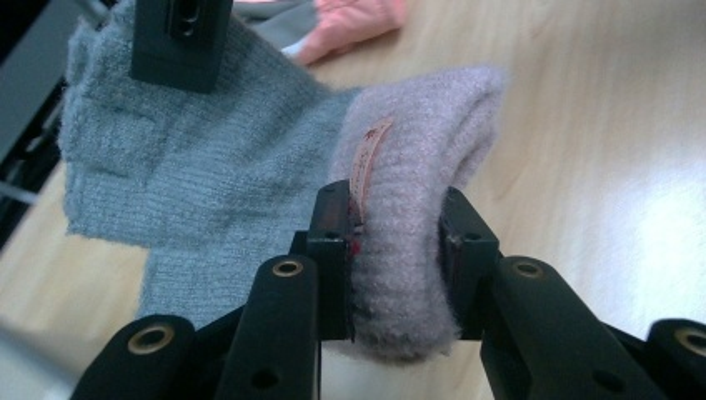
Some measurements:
How far is the point at (566, 149) from where the picture was taken?
21.6 centimeters

How much deeper does the point at (543, 159) sit in the image than the point at (450, 382)?
2.9 centimeters

Say the depth of the point at (523, 307).
6.0 centimeters

Let me know the depth of the point at (132, 115).
11.8 centimeters

Report the depth value at the point at (475, 80).
10.7 centimeters

